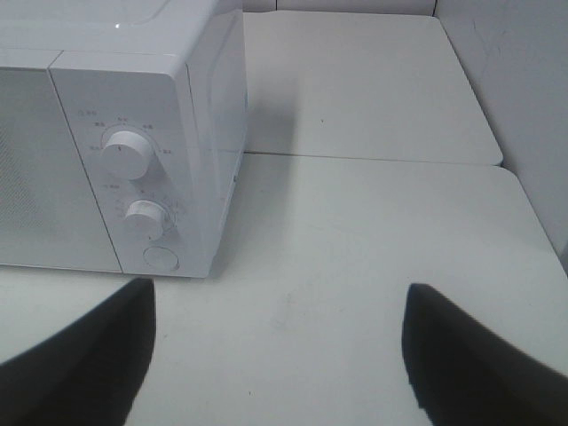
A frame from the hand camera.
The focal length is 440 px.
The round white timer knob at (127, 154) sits 10 in from the gripper's fingertips.
